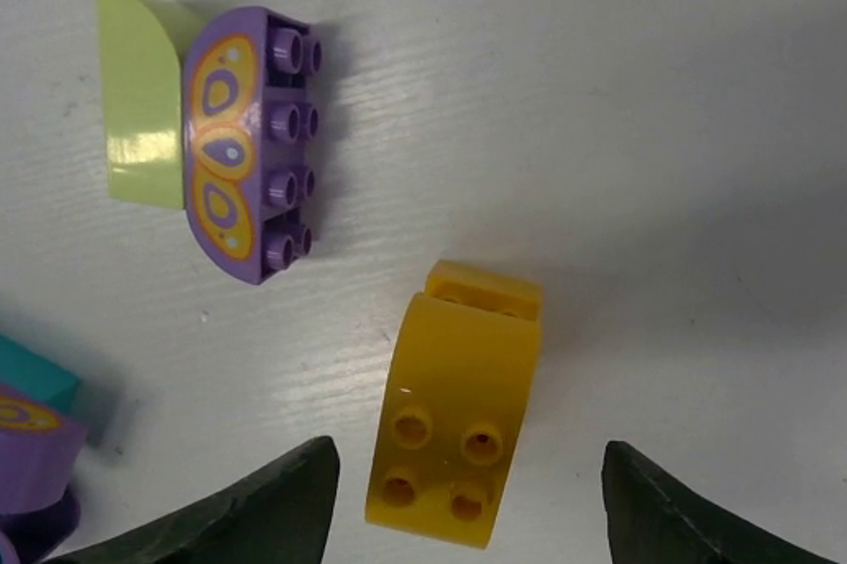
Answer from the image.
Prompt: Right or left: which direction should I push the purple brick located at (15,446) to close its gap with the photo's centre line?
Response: Right.

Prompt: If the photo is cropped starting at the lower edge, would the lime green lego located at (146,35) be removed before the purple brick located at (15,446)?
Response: No.

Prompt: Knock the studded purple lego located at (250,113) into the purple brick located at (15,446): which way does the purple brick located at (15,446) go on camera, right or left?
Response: Left.

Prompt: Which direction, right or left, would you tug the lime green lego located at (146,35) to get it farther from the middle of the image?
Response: Left.

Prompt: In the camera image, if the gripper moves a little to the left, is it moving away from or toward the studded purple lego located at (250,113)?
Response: Toward.

